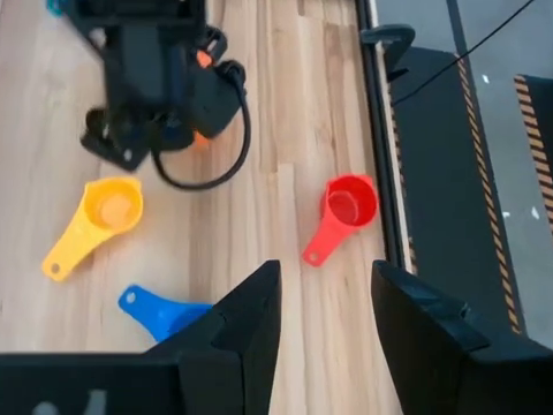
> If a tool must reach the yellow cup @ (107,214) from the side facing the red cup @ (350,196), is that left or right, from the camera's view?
right
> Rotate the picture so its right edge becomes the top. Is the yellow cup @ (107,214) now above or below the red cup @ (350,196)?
below
